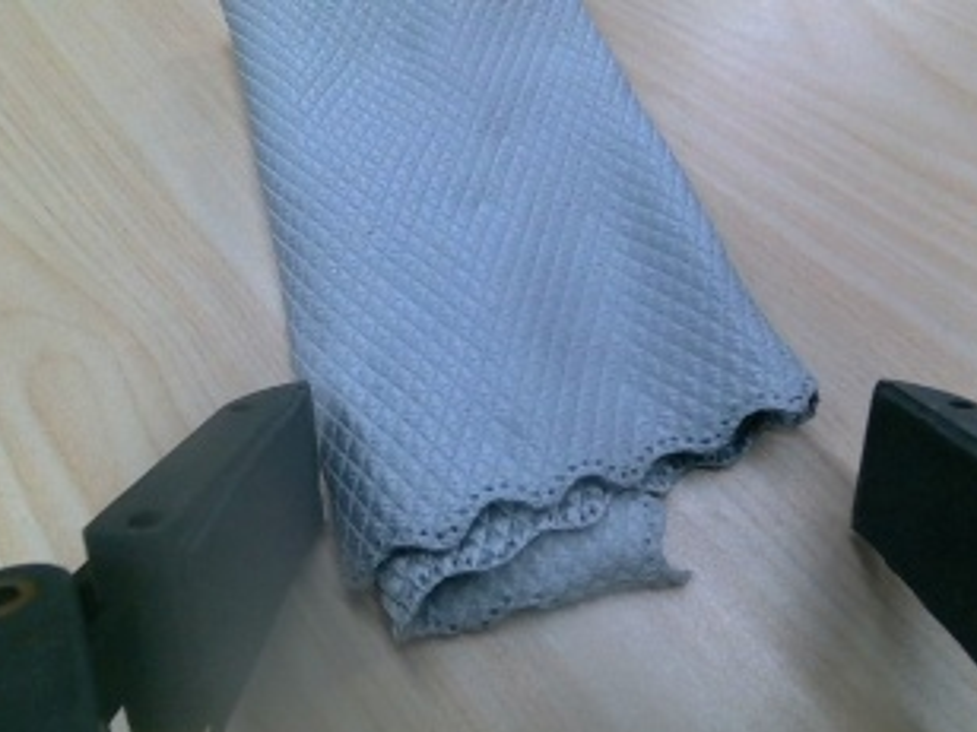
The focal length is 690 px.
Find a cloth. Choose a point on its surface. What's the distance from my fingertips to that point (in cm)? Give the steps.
Where the fingertips would meet: pixel (580, 419), depth ≈ 11.2 cm
Cloth: pixel (490, 239), depth ≈ 11.5 cm
Forward = object depth - fingertip depth = 11.5 - 11.2 = 0.3 cm
Right of the fingertips ≈ -1.5 cm
Down from the fingertips ≈ -3.0 cm
Total distance = √(forward² + right² + down²) = √(0.3² + (-1.5)² + (-3.0)²) = 3.4 cm
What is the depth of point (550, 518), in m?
0.092
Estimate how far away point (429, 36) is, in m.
0.137
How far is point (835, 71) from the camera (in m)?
0.149
